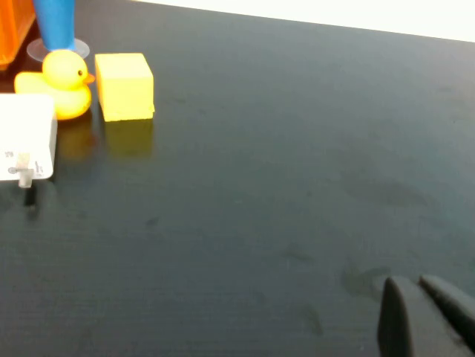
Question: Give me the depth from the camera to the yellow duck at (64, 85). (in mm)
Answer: approximately 322 mm

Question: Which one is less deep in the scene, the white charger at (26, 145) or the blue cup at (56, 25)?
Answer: the white charger

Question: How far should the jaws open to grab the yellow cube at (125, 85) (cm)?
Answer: approximately 4 cm

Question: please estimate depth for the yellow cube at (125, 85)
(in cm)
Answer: approximately 33 cm

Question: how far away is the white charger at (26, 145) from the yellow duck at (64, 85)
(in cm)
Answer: approximately 7 cm

